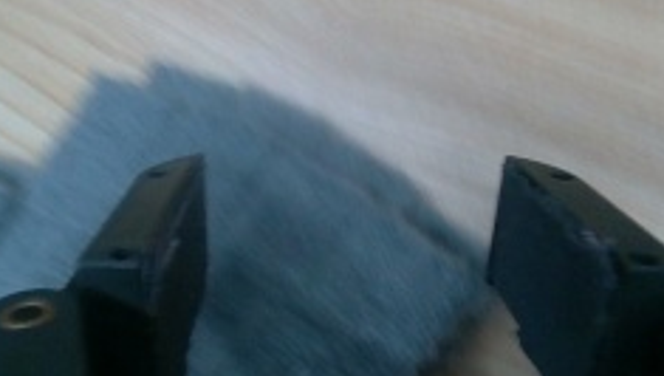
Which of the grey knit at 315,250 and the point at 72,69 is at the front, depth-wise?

Closer: the grey knit at 315,250

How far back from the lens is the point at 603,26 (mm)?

146 millimetres from the camera.

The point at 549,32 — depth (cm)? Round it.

It's roughly 15 centimetres from the lens.

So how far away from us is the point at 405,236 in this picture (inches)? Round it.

4 inches from the camera.

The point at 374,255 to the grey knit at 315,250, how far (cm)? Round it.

They're about 1 centimetre apart.

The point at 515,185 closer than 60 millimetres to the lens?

No.

